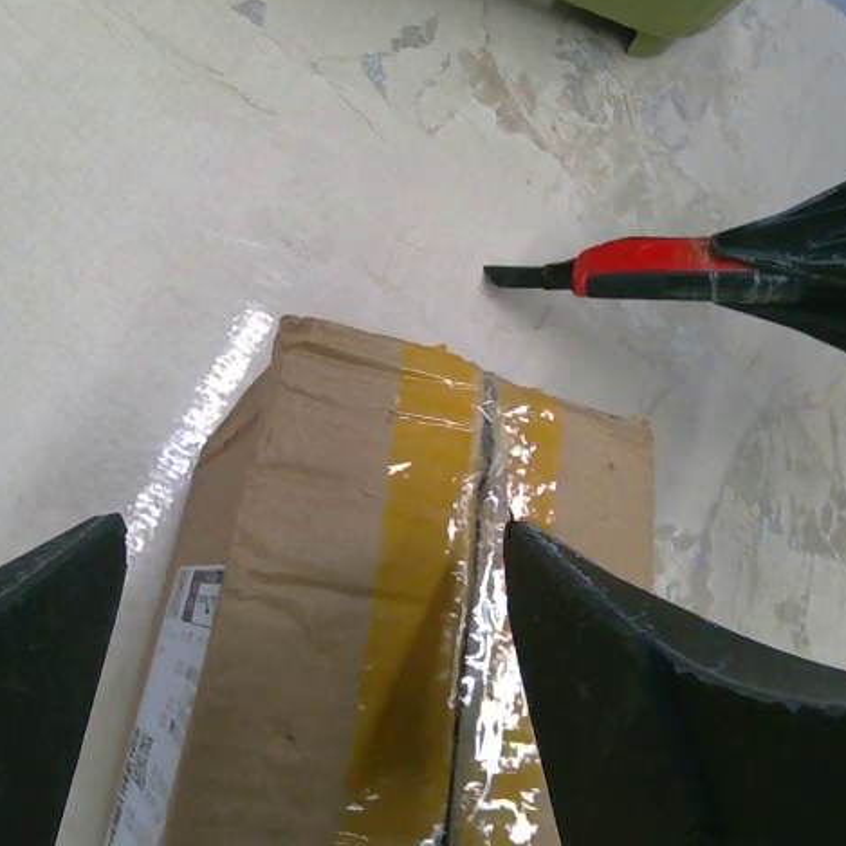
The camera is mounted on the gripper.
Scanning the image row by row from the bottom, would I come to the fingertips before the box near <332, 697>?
No.
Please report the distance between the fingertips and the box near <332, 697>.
3.6 centimeters from the fingertips.
